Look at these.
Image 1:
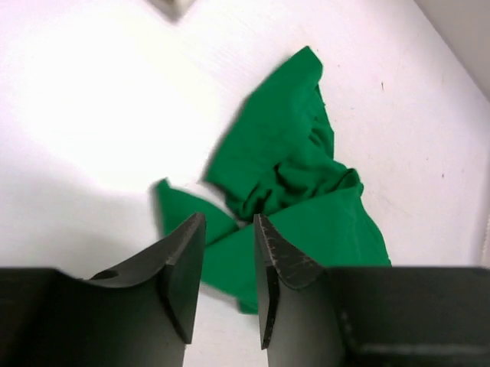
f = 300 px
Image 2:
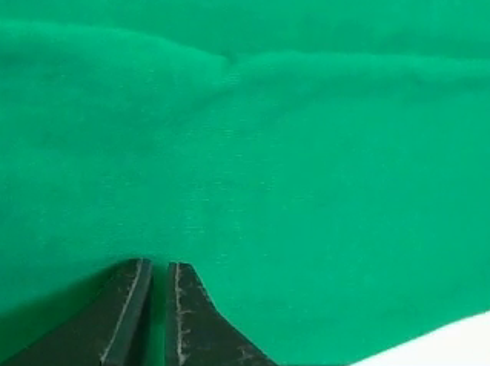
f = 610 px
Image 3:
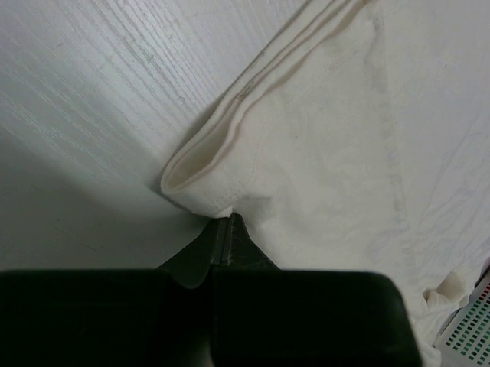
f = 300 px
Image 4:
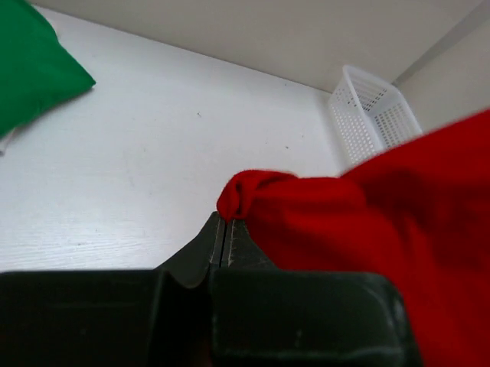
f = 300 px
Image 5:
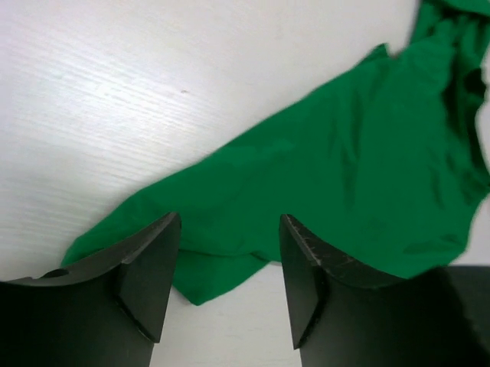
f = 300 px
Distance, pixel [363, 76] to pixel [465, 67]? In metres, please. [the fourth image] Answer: 0.249 m
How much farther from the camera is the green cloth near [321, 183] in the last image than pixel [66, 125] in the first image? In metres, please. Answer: 0.071 m
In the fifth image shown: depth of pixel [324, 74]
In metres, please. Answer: 0.297 m
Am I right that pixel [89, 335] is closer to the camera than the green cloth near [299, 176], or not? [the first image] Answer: yep
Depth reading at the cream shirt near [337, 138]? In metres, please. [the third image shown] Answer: 0.182 m
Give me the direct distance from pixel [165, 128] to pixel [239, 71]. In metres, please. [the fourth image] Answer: 0.273 m
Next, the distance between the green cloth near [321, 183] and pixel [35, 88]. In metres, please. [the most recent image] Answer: 0.233 m
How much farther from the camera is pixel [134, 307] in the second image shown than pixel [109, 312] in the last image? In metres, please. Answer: 0.046 m
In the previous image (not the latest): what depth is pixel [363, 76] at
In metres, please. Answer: 0.803 m
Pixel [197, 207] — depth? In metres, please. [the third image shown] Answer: 0.136 m
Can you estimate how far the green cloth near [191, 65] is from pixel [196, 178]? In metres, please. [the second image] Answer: 0.031 m
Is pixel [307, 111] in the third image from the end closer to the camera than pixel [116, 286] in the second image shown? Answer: nope
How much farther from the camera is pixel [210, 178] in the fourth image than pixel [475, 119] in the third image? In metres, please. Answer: 0.206 m
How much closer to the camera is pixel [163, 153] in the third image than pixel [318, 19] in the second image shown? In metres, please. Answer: 0.061 m
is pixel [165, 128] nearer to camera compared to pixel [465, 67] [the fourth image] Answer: yep
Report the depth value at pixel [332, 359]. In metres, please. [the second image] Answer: 0.209 m
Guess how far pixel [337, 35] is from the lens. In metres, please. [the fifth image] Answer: 0.308 m
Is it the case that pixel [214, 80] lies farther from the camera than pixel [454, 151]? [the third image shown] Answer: nope
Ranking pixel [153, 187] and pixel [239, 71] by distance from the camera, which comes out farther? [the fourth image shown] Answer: pixel [239, 71]
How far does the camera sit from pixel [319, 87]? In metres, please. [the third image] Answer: 0.157 m
